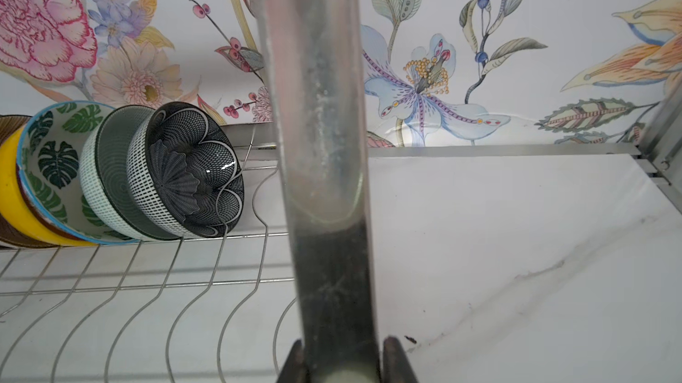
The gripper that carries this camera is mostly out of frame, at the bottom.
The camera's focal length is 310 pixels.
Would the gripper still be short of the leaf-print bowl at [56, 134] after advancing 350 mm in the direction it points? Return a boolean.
false

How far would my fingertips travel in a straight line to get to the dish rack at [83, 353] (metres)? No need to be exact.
0.26 m away.

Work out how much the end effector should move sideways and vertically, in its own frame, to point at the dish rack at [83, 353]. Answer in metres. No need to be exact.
It's 0.21 m to the left and 0.13 m down.

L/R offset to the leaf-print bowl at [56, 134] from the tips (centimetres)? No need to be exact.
23 cm to the left, approximately.

